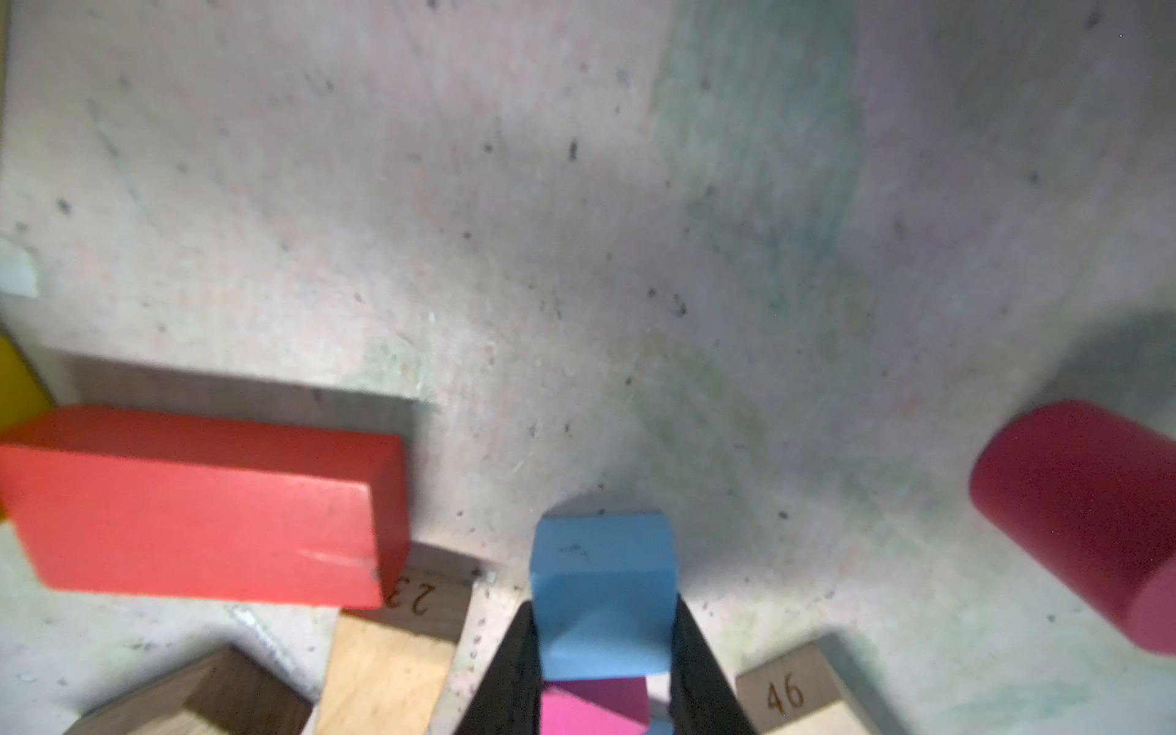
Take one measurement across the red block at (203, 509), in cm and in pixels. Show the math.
True size ≈ 3.1 cm
Endpoints: (198, 598), (209, 418)
Size in the image = √((209 − 198)² + (598 − 418)²) = 180 px
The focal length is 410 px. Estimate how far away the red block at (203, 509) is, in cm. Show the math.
Distance from the camera = focal length × true size / size in the image = 410 × 3.1 / 180 = 7.1 cm
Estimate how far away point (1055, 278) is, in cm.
7.2
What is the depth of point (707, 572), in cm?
9.8
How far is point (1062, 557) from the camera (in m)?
0.073
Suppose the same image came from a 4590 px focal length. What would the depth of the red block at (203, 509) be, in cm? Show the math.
Distance from the camera = focal length × true size / size in the image = 4590 × 3.1 / 180 = 79.0 cm
